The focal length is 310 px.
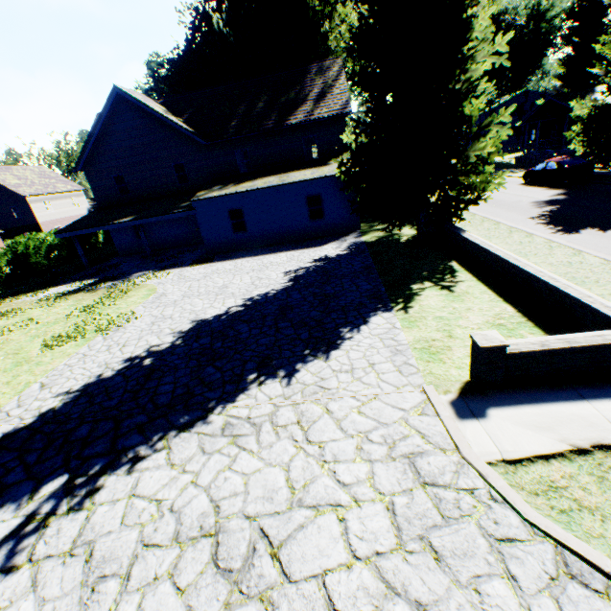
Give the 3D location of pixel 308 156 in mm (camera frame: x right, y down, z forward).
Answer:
(295, -15140, 31206)

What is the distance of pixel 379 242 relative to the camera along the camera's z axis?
622 inches

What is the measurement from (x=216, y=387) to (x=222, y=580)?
3.75 meters

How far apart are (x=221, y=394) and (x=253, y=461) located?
2.10 m

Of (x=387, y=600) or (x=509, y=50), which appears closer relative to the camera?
(x=387, y=600)

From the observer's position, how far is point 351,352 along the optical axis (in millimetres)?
7211

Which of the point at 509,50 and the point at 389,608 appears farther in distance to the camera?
the point at 509,50

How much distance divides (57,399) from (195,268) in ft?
35.7

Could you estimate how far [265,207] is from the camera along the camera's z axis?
19.0 metres

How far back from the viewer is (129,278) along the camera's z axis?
58.6 ft

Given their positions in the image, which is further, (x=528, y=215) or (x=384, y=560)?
(x=528, y=215)

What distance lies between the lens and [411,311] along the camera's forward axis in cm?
853

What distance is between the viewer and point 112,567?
378 centimetres

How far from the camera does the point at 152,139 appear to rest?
22444mm

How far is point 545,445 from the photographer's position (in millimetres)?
4216

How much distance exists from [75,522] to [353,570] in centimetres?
396

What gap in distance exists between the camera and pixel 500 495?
3768 mm

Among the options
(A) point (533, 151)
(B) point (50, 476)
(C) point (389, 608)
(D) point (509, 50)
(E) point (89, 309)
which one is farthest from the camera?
(D) point (509, 50)

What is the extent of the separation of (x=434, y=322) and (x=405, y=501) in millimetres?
4819

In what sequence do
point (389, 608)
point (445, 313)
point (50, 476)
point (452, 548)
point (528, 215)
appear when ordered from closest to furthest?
point (389, 608), point (452, 548), point (50, 476), point (445, 313), point (528, 215)

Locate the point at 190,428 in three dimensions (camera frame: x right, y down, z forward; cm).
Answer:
(-217, 232, 580)

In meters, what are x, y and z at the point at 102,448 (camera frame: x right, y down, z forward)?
(-3.77, 2.65, 5.69)

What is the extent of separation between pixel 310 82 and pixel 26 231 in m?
43.8
